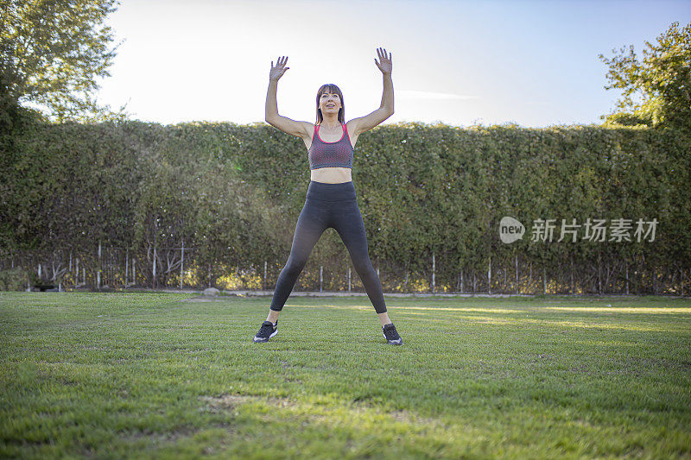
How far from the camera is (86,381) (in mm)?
2326

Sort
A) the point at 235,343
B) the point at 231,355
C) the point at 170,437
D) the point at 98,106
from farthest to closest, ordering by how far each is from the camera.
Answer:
the point at 98,106 > the point at 235,343 > the point at 231,355 > the point at 170,437

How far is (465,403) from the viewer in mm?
2064

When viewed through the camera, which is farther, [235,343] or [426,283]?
[426,283]

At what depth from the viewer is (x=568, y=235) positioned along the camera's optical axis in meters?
11.5

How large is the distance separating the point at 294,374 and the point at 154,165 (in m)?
9.82

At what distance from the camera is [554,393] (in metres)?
2.28

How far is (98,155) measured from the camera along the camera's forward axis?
11031 millimetres

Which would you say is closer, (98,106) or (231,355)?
(231,355)

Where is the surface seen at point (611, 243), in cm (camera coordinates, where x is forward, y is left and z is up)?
(1164, -693, -36)

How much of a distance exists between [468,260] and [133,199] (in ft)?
27.8

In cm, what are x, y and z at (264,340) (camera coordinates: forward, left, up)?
(381, 69, -94)

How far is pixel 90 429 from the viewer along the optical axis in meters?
1.67

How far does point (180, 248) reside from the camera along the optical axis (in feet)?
36.3

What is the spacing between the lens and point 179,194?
36.0ft

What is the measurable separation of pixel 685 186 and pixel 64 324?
13973mm

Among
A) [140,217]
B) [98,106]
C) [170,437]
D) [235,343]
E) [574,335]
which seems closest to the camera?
[170,437]

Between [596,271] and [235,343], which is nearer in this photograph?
[235,343]

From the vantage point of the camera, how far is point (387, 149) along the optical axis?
11320mm

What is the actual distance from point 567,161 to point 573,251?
2.34 metres

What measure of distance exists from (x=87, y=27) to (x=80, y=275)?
7870 millimetres

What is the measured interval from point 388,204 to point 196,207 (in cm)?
472

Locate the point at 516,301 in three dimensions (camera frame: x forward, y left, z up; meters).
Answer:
(10.59, -4.04, -1.70)
